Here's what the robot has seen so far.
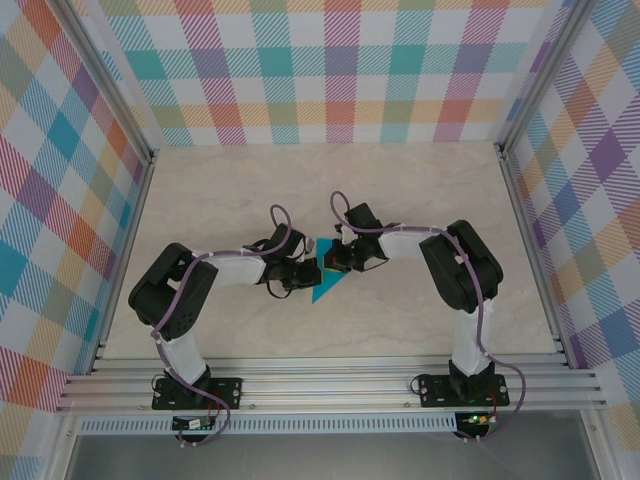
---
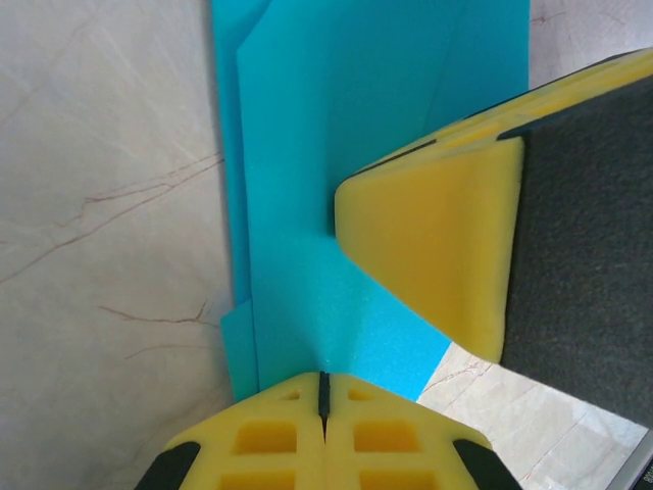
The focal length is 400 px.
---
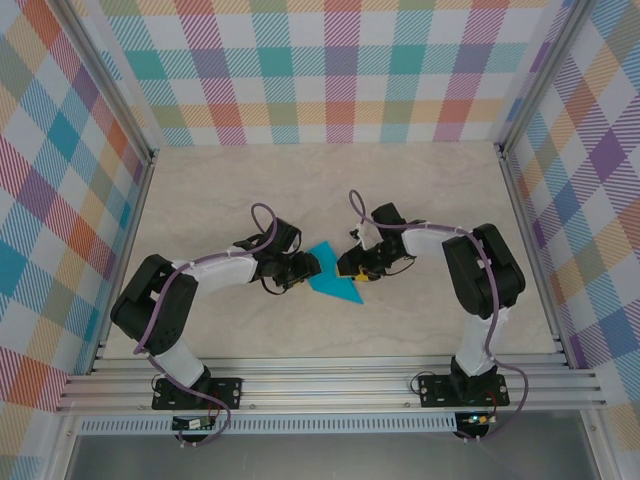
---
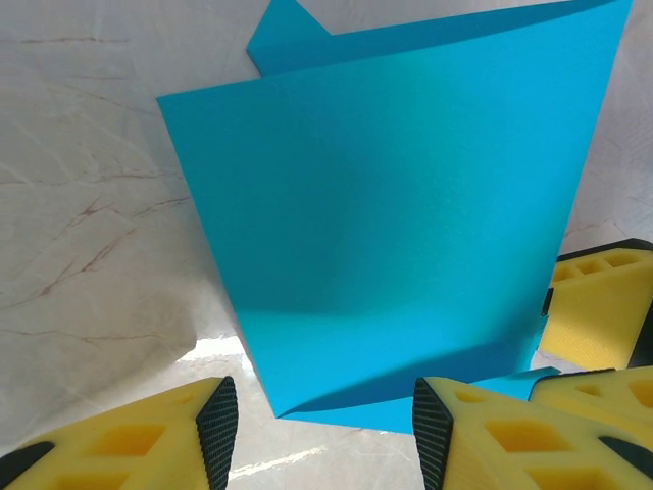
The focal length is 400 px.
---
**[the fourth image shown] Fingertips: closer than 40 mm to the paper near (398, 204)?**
no

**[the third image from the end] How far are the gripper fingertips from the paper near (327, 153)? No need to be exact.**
55 mm

